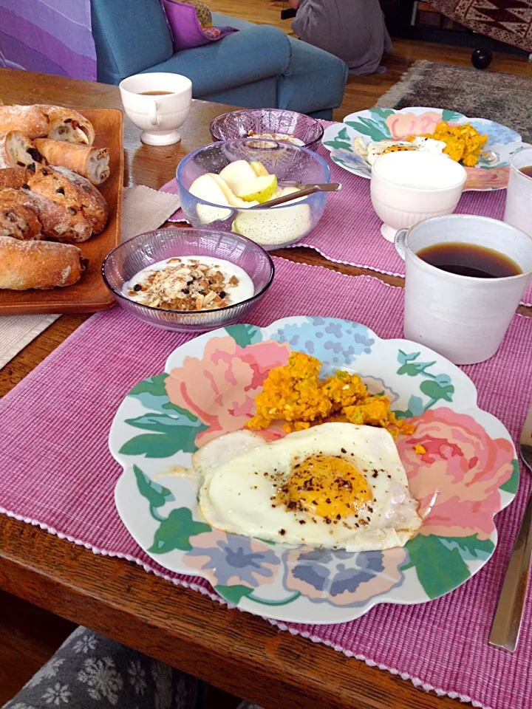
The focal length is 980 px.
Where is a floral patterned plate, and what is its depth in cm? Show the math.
Pixel: (310, 574)
Endpoints: (109, 444), (514, 494)
Size in the image = √((514 - 109)² + (494 - 444)²) = 408 px
True size ≈ 27.6 cm
Depth = focal length · true size / size in the image = 980 · 27.6 / 408 = 66.3 cm
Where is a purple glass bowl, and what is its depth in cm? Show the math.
Pixel: (186, 247)
Endpoints: (102, 272), (273, 272)
Size in the image = 273 - 102 = 171 px
True size ≈ 14.7 cm
Depth = focal length · true size / size in the image = 980 · 14.7 / 171 = 84.2 cm
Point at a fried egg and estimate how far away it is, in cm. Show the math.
Pixel: (308, 487)
Endpoints: (195, 470), (417, 503)
Size in the image = √((417 - 195)² + (503 - 470)²) = 224 px
True size ≈ 15.0 cm
Depth = focal length · true size / size in the image = 980 · 15.0 / 224 = 65.6 cm
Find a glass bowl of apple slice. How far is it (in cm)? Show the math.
Pixel: (252, 185)
Endpoints: (176, 179), (326, 197)
Size in the image = √((326 - 176)² + (197 - 179)²) = 151 px
True size ≈ 14.1 cm
Depth = focal length · true size / size in the image = 980 · 14.1 / 151 = 91.5 cm
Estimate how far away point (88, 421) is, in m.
0.724
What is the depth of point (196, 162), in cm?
96.0
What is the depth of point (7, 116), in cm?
101.3
